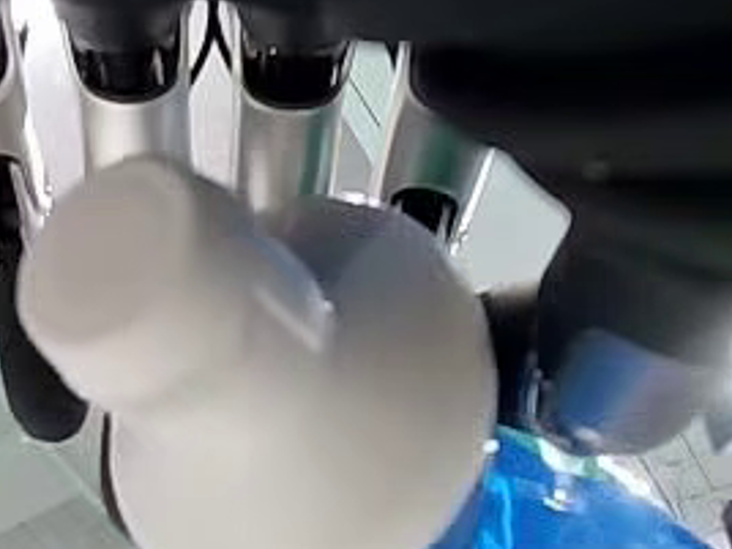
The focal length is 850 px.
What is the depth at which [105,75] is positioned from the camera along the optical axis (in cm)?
11.9

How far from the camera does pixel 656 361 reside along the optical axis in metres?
0.103

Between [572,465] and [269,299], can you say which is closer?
[269,299]

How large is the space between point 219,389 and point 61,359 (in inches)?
0.65

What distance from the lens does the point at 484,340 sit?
11.1 centimetres

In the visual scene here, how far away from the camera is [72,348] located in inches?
3.19

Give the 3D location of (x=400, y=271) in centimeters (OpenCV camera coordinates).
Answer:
(0.4, 0.0, 10.6)

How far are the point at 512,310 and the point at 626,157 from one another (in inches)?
2.39

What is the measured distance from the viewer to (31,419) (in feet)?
0.499

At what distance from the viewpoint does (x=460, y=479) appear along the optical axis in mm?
103

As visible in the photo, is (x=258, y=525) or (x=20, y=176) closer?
(x=258, y=525)

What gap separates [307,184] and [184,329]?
7.1 centimetres

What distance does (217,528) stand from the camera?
0.325 feet

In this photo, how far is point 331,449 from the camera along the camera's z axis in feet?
0.315

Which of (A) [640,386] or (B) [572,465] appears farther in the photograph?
(B) [572,465]

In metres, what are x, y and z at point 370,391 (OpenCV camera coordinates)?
(0.000, 0.014, 0.098)
